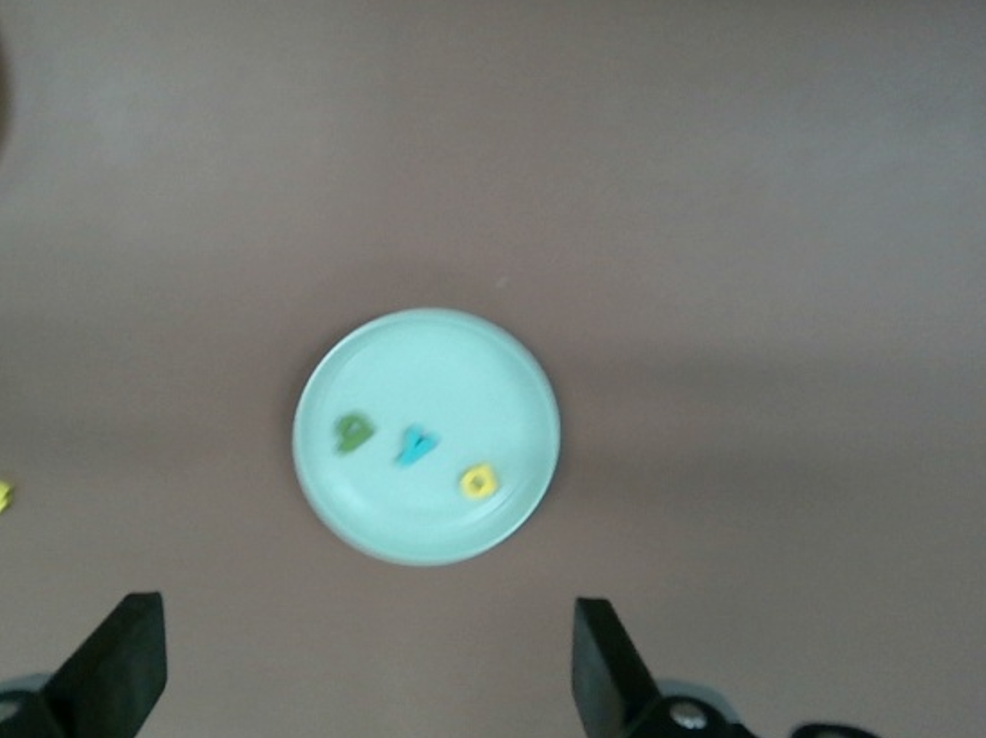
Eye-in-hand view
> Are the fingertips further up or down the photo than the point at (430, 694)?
up
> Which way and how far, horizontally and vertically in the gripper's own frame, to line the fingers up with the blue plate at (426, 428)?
right: 1.8 cm, down: 3.7 cm
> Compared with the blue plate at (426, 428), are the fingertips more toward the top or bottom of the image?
bottom
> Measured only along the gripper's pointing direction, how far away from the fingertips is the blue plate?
~37.6 cm
